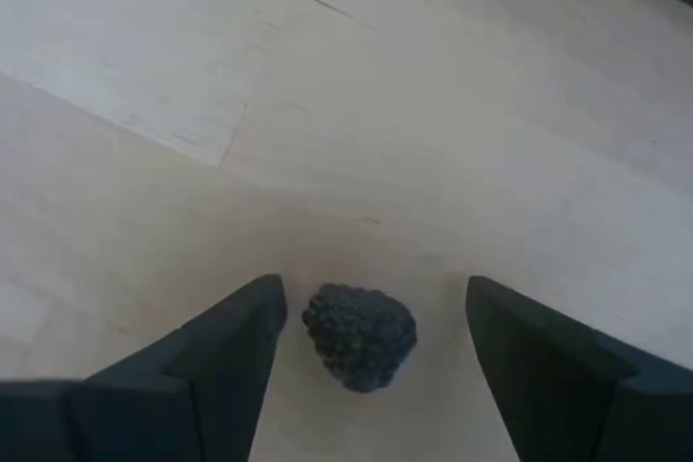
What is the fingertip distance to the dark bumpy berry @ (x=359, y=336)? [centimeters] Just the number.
1.2
